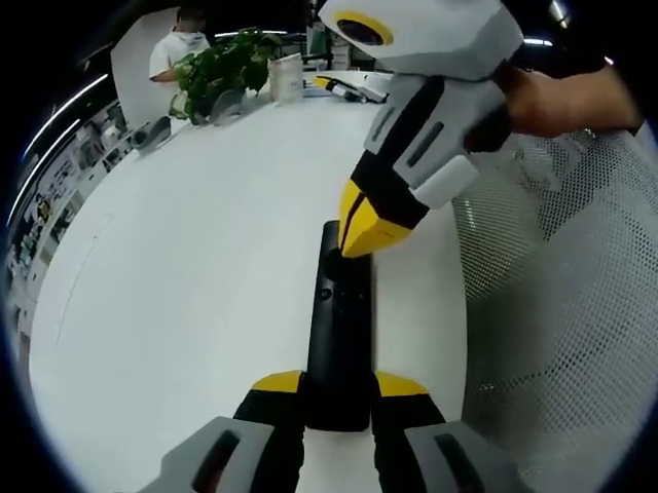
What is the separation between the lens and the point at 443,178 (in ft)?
0.247

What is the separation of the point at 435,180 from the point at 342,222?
0.075m

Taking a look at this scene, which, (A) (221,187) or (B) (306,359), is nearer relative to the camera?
(B) (306,359)

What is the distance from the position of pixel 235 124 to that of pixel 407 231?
49.1cm

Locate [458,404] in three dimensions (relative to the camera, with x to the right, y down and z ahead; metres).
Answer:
(0.077, 0.091, 0.106)

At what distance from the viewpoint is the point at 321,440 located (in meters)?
0.098

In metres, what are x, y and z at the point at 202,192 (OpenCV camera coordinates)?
(-0.180, -0.095, 0.229)

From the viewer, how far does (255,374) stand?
120 millimetres

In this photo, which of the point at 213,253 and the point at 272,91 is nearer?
the point at 213,253

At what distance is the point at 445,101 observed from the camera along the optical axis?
0.065 meters

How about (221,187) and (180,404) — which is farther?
(221,187)

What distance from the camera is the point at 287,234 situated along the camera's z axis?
18.3 centimetres

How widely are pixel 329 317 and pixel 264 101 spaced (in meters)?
0.693

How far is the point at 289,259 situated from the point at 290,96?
1.742 ft

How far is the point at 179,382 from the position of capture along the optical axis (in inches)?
4.34

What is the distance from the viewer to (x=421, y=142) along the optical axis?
3.24 inches

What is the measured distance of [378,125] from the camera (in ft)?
0.378
